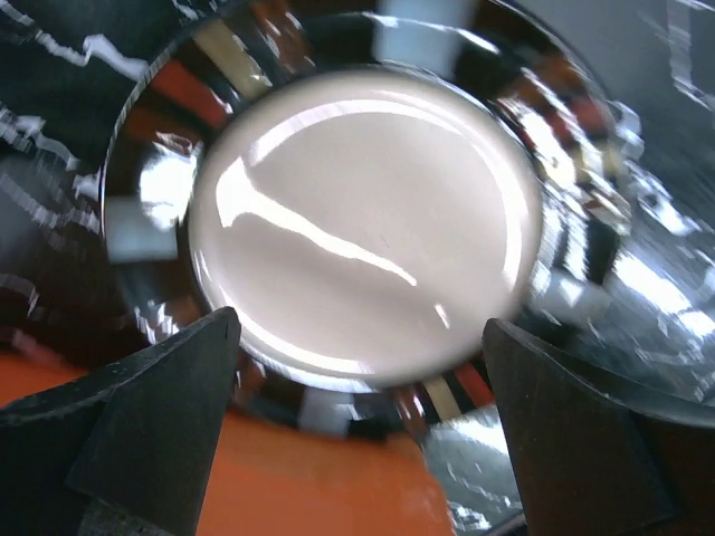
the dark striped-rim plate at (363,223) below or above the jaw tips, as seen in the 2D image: above
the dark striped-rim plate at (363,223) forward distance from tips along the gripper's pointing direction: 68 mm
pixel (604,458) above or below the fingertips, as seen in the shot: below
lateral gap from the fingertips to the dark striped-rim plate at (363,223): 3 mm to the right
